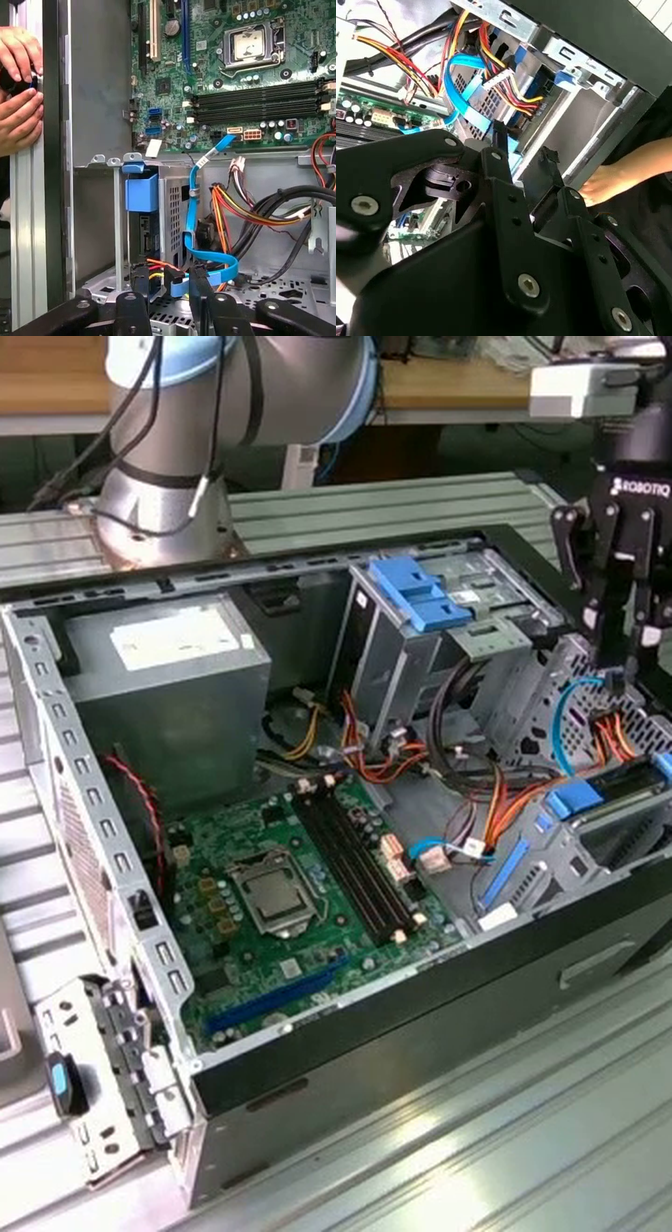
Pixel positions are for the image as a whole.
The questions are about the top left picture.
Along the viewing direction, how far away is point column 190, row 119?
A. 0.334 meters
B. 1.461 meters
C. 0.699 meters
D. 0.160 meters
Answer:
A
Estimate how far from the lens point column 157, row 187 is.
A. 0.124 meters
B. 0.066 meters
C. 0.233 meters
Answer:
C
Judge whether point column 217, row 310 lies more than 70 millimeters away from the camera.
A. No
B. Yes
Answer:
B
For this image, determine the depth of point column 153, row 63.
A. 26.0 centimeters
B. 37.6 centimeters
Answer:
B
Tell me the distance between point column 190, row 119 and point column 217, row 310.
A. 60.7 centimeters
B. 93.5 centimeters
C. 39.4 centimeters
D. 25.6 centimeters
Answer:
D
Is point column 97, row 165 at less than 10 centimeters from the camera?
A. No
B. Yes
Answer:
A
